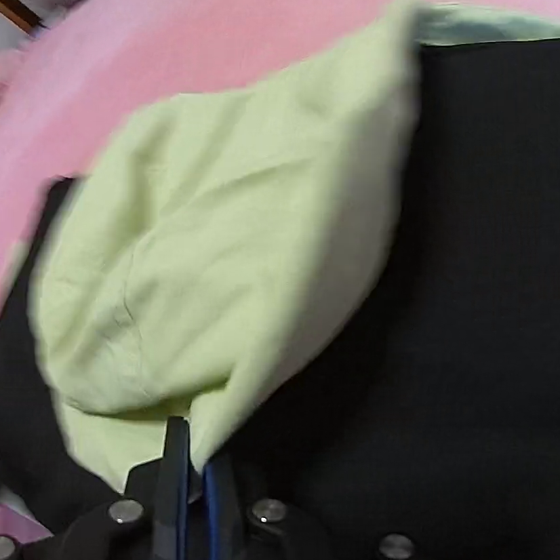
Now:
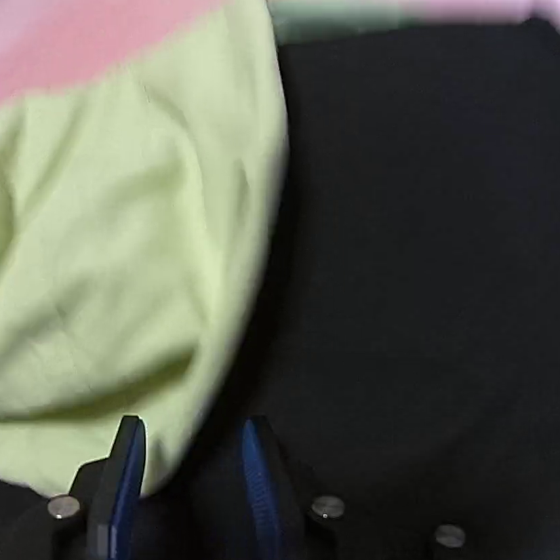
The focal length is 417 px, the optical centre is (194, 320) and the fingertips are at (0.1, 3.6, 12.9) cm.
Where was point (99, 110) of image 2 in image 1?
[251, 111]
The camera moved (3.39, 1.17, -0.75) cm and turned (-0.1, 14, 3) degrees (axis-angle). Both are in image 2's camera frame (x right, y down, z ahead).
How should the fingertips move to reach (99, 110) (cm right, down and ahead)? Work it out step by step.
In image 1: (251, 111)
Lens distortion: too large to triangulate
Estimated depth ≈ 20.2 cm
Right of the camera ≈ -5.2 cm
Down from the camera ≈ -11.4 cm
Offset = (right, down, depth) − fingertips = (-5.2, -11.4, 20.2) − (0.1, 3.6, 12.9) = (-5.3, -15.0, 7.3) cm
Would closing now pinch that exact spot? no
